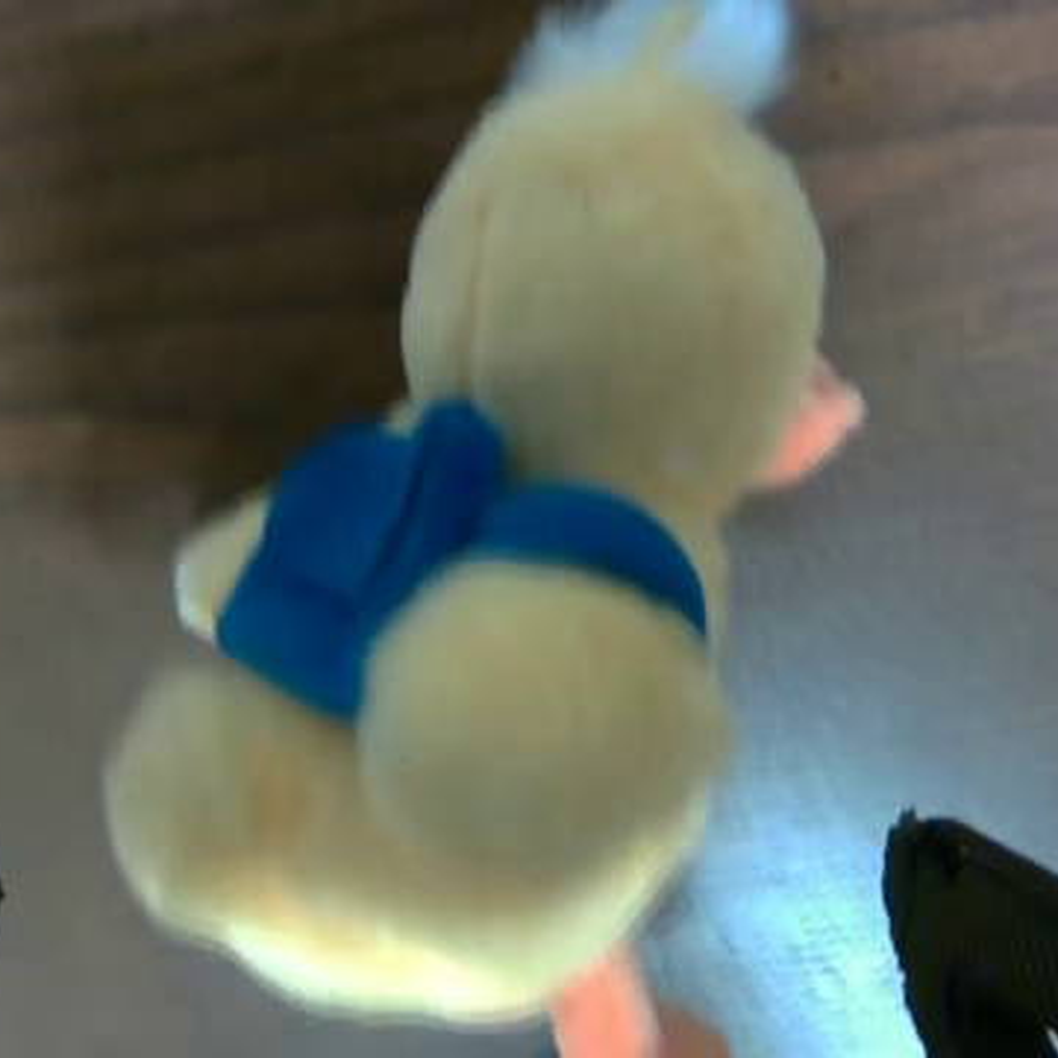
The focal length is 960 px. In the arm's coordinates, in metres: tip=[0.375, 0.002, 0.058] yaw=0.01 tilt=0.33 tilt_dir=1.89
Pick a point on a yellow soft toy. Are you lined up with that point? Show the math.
Yellow soft toy: pixel (407, 792)
Going straight down, the gripper lands at: (422, 864)
Gap right in the image: about 0.000 m
Gap up in the image: about 0.014 m
Image right, in the arm's axes = (cos(yaw), sin(yaw)) = (cos(0.01), sin(0.01)) = (1.000, 0.010)
Image up, in the arm's axes = (-sin(yaw), cos(yaw)) = (-0.010, 1.000)
Move = gap right * image right + gap up * image up = 0.000 * (1.000, 0.010) + 0.014 * (-0.010, 1.000) = (0.000, 0.014) m
Goal = tip + move = (0.375, 0.002) + (0.000, 0.014) = (0.375, 0.016) m
Distance to move = sqrt(0.000^2 + 0.014^2) = 0.014 m
Lined up (within 0.02 m)? 0.014 < 0.02, so yes
